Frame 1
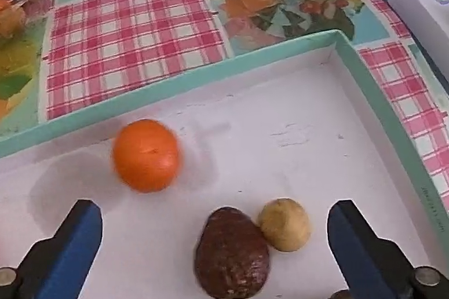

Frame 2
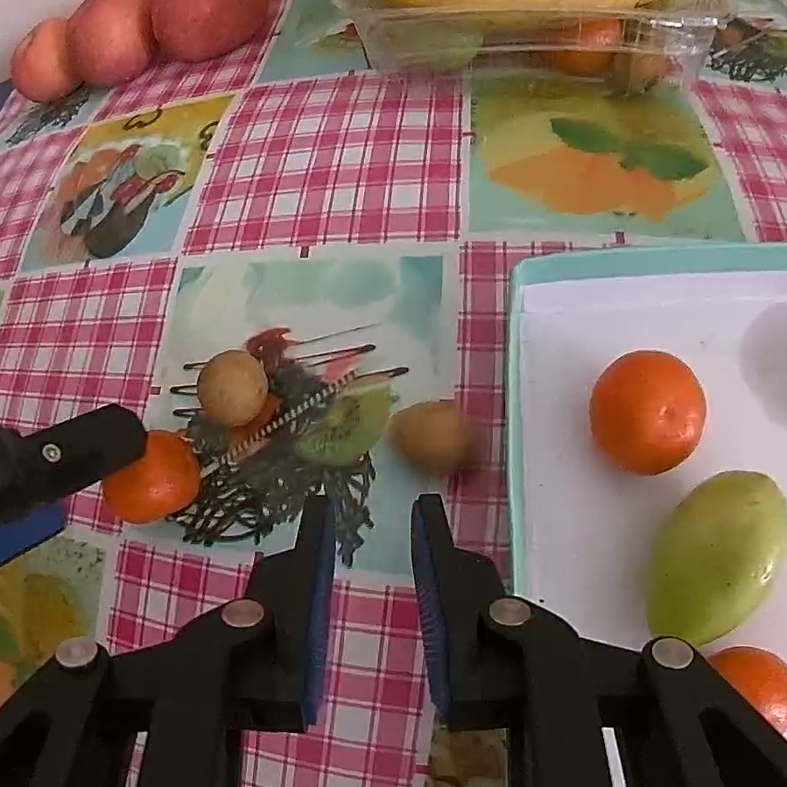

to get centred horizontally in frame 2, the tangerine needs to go left.
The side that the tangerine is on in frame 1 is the left.
